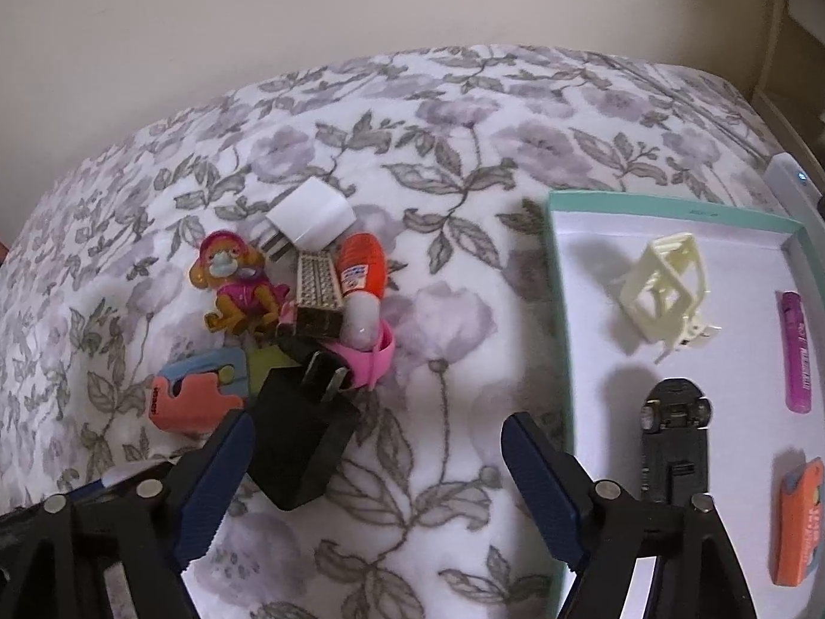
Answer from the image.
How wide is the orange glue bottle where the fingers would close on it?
2.0 centimetres
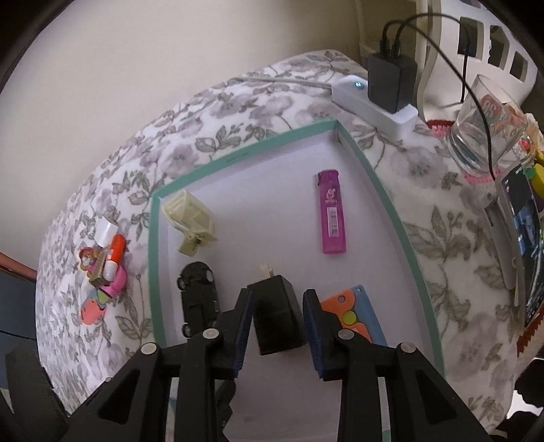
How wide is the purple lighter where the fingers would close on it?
1.9 centimetres
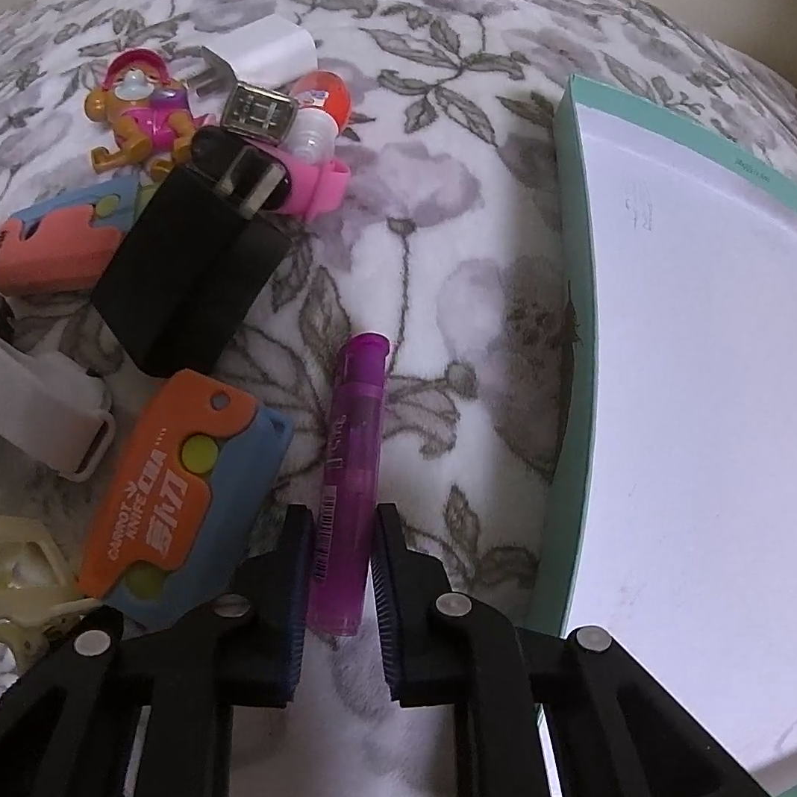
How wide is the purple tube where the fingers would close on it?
1.4 centimetres
